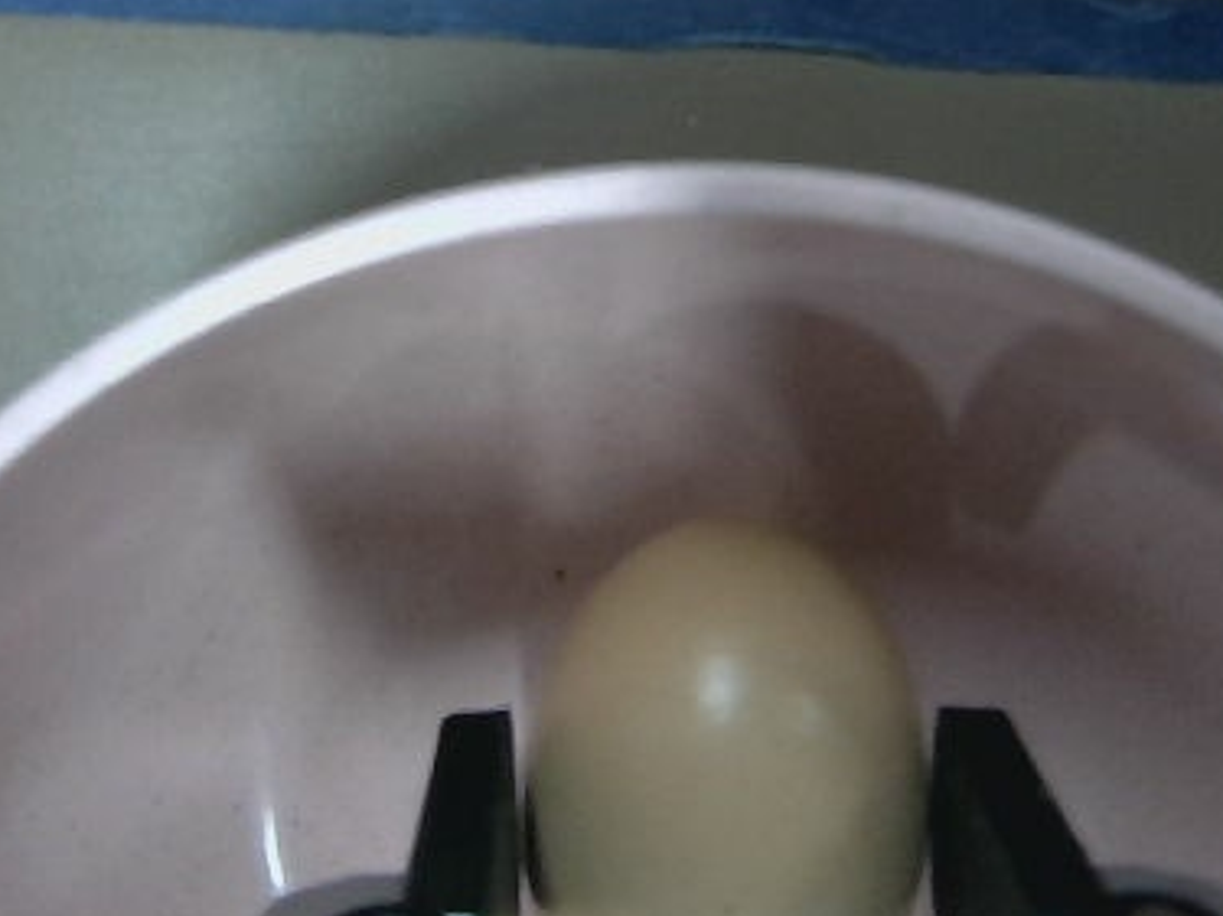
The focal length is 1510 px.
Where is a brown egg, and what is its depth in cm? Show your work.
Position in the image: (725, 780)
Endpoints: (529, 780), (924, 780)
Apparent size = 924 − 529 = 395 px
Actual size ≈ 3.8 cm
Depth = focal length × actual size / apparent size = 1510 × 3.8 / 395 = 14.5 cm
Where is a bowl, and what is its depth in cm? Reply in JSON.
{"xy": [203, 516], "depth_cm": 15.3}
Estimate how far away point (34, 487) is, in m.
0.111
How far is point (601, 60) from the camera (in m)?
0.167
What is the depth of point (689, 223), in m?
0.100
